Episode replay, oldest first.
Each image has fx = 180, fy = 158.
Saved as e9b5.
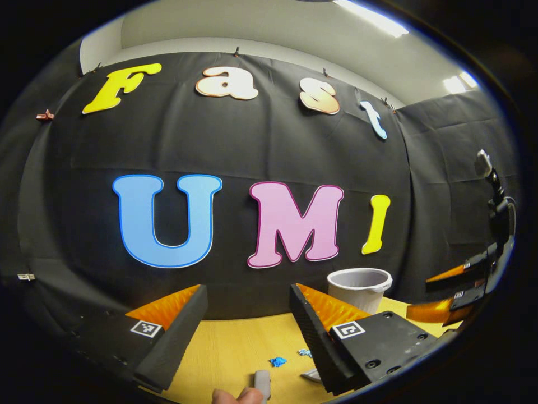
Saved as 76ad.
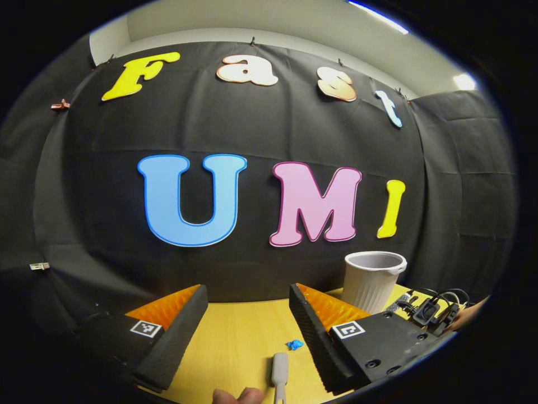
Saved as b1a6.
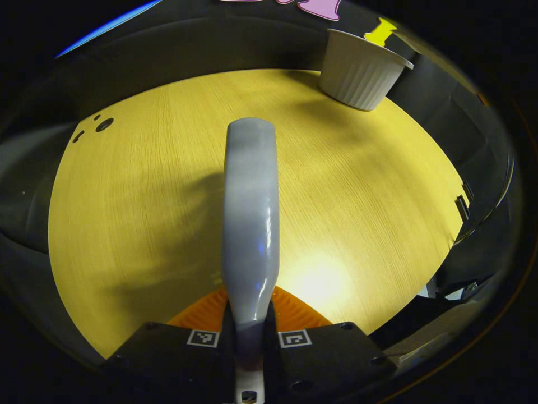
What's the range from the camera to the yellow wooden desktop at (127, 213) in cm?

16.0 centimetres

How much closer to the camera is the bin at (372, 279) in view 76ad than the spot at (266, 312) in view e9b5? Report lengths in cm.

11.1 centimetres

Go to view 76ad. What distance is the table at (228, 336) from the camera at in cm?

38.6 centimetres

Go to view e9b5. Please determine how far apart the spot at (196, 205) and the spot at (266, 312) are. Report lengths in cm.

50.0 centimetres

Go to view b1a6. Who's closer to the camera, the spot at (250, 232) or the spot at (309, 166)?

The spot at (250, 232)

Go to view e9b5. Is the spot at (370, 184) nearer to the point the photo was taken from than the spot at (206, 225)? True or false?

False

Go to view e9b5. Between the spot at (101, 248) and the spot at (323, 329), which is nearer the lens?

The spot at (323, 329)

